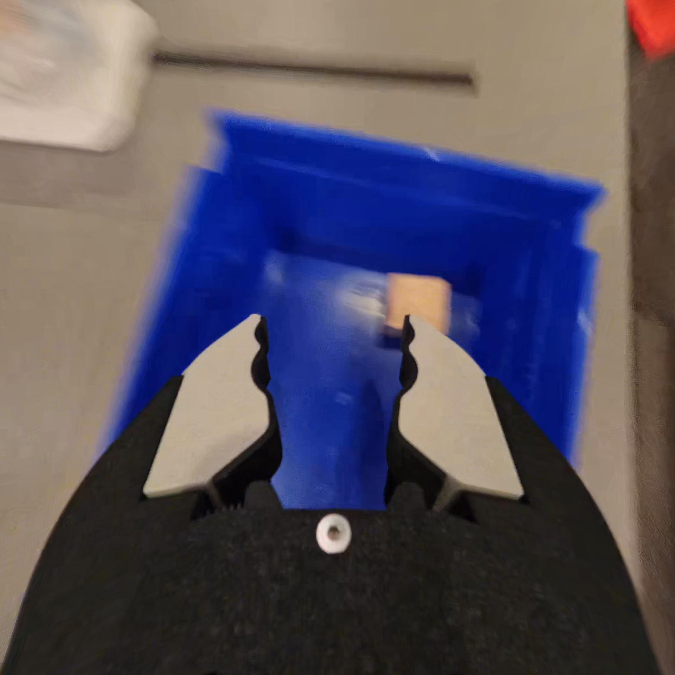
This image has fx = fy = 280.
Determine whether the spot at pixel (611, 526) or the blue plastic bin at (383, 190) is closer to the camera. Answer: The blue plastic bin at (383, 190).
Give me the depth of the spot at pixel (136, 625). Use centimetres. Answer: 3.9 cm.
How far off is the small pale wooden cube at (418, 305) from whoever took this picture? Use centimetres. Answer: 20.2 cm.
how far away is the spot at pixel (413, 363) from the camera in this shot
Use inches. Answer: 3.8 in.
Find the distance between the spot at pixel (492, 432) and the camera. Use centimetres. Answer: 7.2 cm.
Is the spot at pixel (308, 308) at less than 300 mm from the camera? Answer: Yes.
